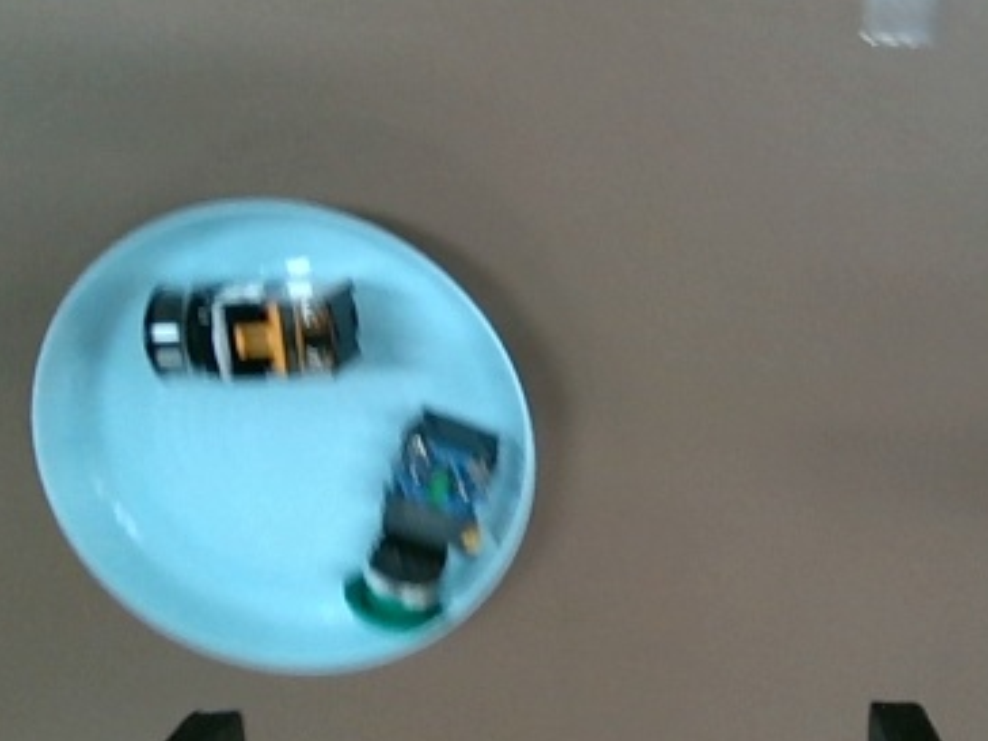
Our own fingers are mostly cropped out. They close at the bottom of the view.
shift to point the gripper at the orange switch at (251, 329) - left 12.0 cm; up 4.5 cm
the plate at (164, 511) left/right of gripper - left
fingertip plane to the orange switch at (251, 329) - 20.0 cm
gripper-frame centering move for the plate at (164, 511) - left 17.3 cm; down 3.1 cm
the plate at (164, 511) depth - 41.1 cm
